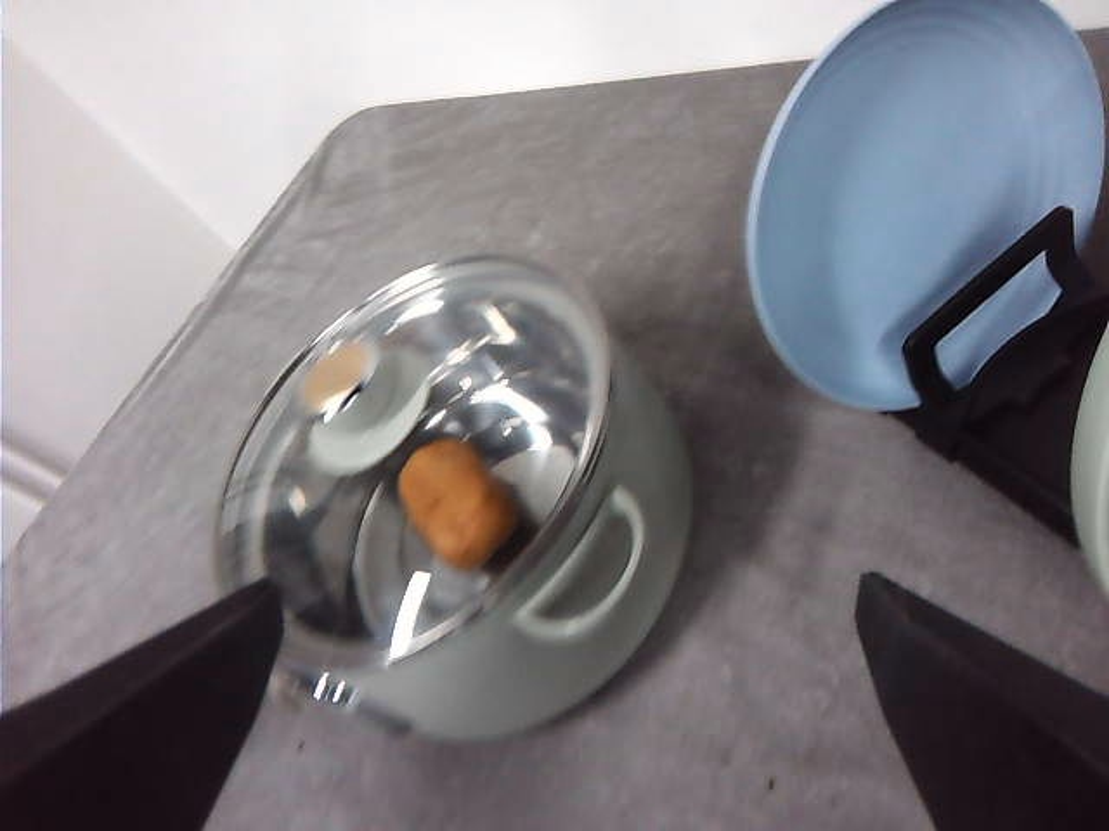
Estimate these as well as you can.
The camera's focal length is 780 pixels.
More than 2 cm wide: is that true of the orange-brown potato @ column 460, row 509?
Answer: yes
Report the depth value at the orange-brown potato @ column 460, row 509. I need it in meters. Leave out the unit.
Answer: 0.421
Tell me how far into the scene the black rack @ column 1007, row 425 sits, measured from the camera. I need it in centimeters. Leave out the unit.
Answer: 40.2
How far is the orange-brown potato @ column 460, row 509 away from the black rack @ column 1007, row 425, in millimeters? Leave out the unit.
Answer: 287
